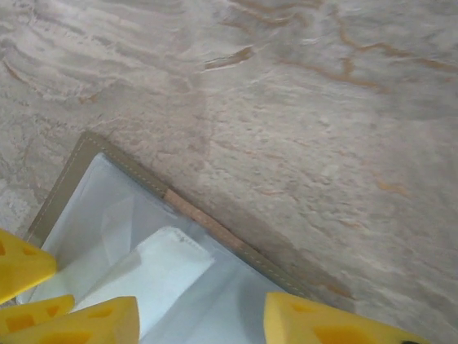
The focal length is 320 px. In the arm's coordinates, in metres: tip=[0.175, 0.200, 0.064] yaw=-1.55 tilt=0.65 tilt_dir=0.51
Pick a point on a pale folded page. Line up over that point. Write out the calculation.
Pale folded page: pixel (151, 280)
Spot straight below the gripper: (240, 281)
Offset right in the image ~ -0.041 m
Offset up in the image ~ 0.000 m
Image right, in the arm's axes = (cos(yaw), sin(yaw)) = (cos(-1.55), sin(-1.55)) = (0.021, -1.000)
Image up, in the arm's axes = (-sin(yaw), cos(yaw)) = (1.000, 0.021)
Move = offset right * image right + offset up * image up = -0.041 * (0.021, -1.000) + 0.000 * (1.000, 0.021) = (-0.001, 0.041) m
Goal = tip + move = (0.175, 0.200) + (-0.001, 0.041) = (0.174, 0.241) m
Distance to move = sqrt((-0.001)**2 + 0.041**2) = 0.041 m
Lined up before the move (within 0.02 m)? 0.041 >= 0.02, so no
